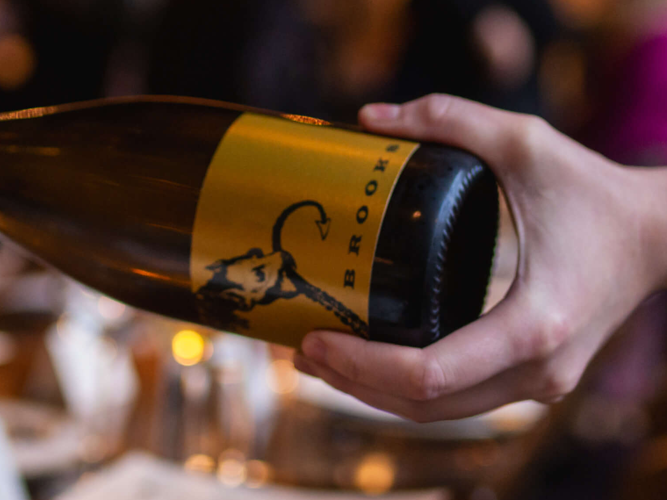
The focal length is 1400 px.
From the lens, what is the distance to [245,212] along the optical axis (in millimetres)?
646

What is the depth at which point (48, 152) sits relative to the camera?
80 cm

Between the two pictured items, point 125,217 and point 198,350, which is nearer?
point 125,217

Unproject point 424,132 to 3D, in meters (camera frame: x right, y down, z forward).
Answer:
(0.04, -0.05, 0.64)

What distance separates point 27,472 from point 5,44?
10.5ft

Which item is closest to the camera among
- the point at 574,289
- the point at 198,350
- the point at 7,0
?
the point at 574,289

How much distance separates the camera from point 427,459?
4.40 ft

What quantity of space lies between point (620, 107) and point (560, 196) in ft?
11.8

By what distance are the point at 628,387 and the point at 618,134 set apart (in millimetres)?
848

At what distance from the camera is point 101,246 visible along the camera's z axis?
76 cm

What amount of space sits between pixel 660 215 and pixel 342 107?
381cm

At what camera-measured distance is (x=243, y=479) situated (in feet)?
3.85

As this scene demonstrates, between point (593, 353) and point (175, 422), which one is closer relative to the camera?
point (593, 353)

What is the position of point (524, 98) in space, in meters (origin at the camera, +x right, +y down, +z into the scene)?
(0.50, -0.39, 3.67)

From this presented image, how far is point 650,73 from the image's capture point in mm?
4097

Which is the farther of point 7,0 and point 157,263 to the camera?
point 7,0

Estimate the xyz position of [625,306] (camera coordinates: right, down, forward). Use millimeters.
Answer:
(137, 26, 665)

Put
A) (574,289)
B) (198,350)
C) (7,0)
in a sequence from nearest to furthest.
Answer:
(574,289), (198,350), (7,0)

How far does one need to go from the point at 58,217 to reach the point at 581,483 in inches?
68.8

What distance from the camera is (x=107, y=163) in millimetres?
758

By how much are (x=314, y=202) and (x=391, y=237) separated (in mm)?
38

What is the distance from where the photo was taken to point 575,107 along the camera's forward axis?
583cm

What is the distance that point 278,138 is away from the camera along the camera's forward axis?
65 centimetres
